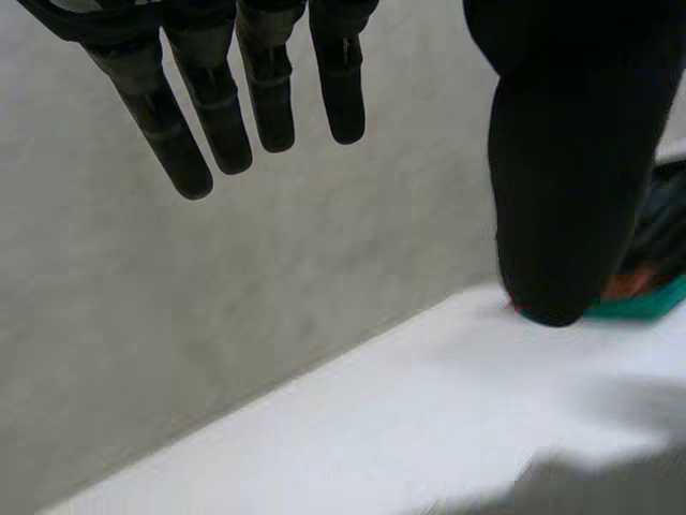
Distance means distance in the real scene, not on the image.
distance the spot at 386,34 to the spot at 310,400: 0.743 meters
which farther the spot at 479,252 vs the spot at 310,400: the spot at 479,252
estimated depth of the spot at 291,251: 0.719 meters
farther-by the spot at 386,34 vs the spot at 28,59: 0.359 meters
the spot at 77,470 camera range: 0.524 meters
